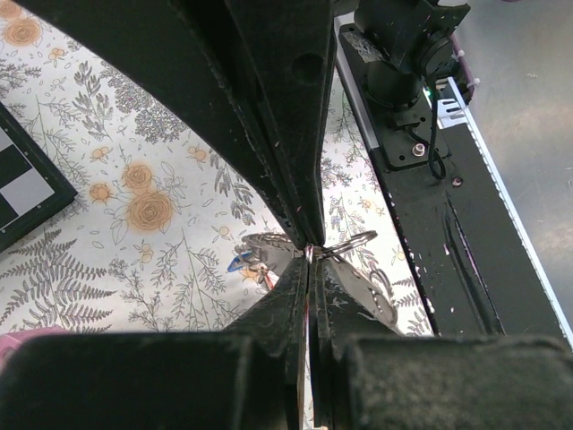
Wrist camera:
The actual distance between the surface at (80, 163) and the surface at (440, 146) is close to 38.3 cm.
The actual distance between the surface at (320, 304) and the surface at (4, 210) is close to 39.2 cm.
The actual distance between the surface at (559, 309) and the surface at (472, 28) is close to 35.6 cm.
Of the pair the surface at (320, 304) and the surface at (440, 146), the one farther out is the surface at (440, 146).
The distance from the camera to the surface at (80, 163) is 41.6 cm.
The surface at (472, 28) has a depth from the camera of 47.5 cm.
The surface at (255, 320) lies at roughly 8.6 cm from the camera.
